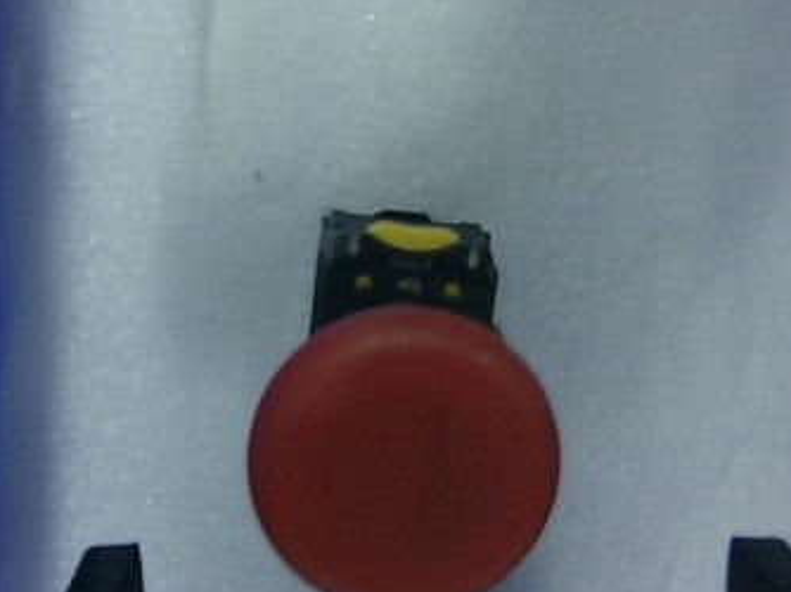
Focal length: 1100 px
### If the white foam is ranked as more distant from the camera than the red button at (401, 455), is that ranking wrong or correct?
correct

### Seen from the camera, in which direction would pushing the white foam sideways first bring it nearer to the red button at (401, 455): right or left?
left

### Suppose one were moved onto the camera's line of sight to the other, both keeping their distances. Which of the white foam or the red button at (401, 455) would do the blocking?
the red button

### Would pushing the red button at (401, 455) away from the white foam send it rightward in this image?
no

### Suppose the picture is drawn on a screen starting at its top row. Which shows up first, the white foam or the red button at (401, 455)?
the white foam

